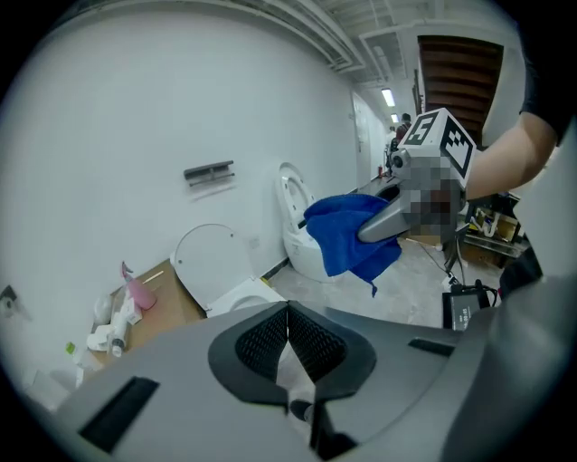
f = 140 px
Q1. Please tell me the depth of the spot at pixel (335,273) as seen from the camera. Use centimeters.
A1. 17.5 centimeters or so.

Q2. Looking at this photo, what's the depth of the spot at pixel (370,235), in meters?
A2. Estimated at 0.154 meters.

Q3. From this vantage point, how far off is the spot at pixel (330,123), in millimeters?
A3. I'd estimate 1571 millimeters.

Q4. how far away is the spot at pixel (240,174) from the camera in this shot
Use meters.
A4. 0.915 meters from the camera.

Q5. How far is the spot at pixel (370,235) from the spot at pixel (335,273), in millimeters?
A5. About 67 millimeters.

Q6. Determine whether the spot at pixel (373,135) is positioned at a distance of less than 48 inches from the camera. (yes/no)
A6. No.

